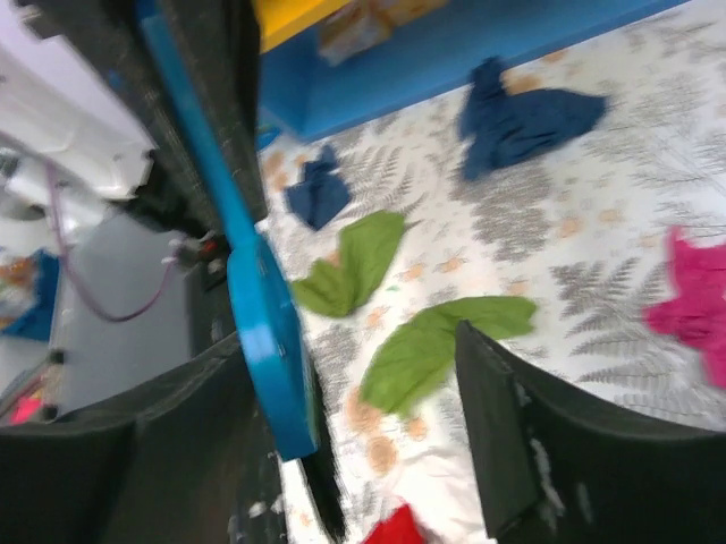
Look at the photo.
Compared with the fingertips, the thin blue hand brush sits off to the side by 1.7 cm left.
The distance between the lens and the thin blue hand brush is 10.5 cm.
